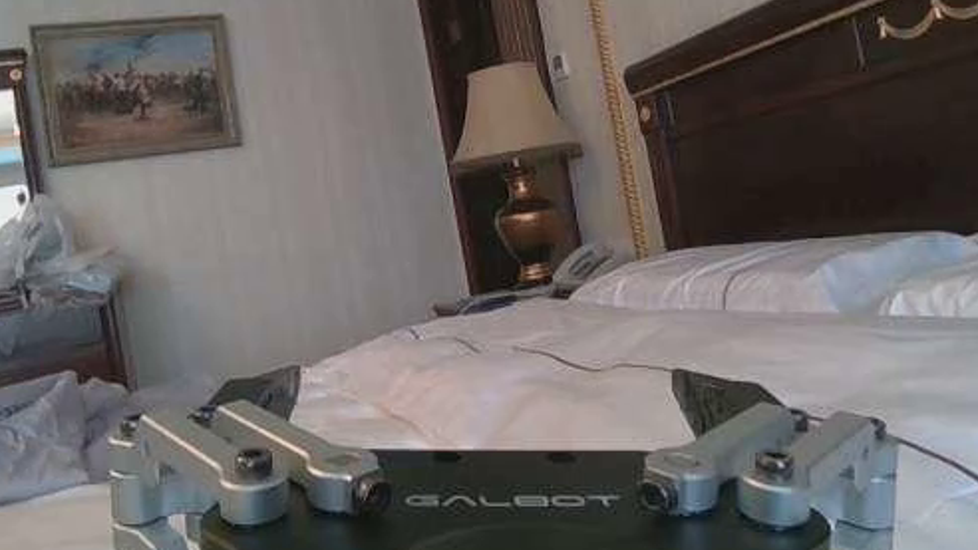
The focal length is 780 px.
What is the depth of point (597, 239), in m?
2.609
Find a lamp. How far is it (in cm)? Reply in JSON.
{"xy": [511, 130], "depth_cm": 241.4}
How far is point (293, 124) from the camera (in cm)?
365.9
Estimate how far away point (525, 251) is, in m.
2.536
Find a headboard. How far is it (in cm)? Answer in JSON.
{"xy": [909, 90], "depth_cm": 138.6}
